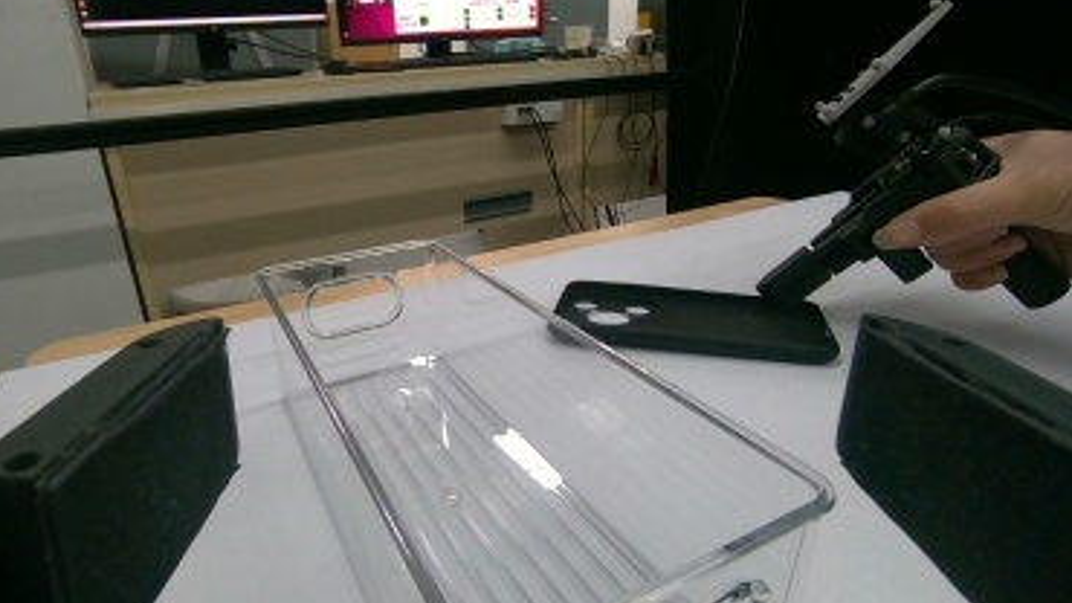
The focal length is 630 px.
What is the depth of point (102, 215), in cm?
127.4
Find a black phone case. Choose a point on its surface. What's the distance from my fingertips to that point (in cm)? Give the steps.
Where the fingertips would meet: pixel (522, 342), depth ≈ 11.4 cm
Black phone case: pixel (699, 323), depth ≈ 40.1 cm
Ahead = object depth - fingertip depth = 40.1 - 11.4 = 28.7 cm
Right of the fingertips ≈ 13.8 cm
Down from the fingertips ≈ 0.7 cm
Straight-line distance = sqrt(ahead^2 + right^2 + down^2) = sqrt(28.7^2 + 13.8^2 + 0.7^2) = 31.9 cm
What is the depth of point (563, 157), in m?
1.76
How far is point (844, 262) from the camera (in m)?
0.38
